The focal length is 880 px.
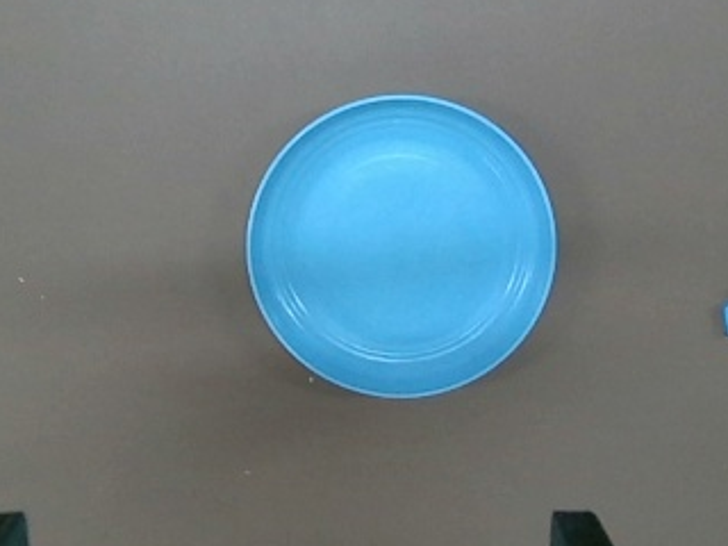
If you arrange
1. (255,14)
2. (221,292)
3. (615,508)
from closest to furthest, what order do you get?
1. (255,14)
2. (221,292)
3. (615,508)

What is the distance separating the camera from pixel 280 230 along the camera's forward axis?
57.6cm

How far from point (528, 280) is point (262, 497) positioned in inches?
9.39

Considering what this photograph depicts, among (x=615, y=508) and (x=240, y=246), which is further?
(x=615, y=508)

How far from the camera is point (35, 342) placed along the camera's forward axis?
23.64 inches

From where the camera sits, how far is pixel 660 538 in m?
0.640

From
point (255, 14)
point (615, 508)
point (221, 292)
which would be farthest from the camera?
point (615, 508)

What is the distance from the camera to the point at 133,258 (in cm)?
58.8

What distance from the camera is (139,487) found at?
0.625 meters

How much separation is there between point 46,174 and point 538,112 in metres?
0.326

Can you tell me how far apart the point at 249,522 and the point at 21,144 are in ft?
0.992

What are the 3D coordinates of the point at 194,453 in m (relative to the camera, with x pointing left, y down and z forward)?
(0.118, 0.124, 0.620)

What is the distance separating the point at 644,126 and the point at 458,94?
4.90 inches

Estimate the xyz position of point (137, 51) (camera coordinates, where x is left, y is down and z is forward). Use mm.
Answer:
(147, -144, 558)

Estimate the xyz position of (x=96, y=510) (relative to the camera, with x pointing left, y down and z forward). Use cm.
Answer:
(18.8, 16.6, 62.9)

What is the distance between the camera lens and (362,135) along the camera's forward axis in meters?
0.566

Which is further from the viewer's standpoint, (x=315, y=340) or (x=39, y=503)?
(x=39, y=503)

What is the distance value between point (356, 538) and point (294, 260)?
20.5 cm

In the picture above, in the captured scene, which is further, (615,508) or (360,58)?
(615,508)

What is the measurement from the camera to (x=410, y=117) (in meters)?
0.561

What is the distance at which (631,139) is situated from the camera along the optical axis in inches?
22.68

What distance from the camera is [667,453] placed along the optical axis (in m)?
0.626

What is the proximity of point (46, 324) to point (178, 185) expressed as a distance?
0.435ft
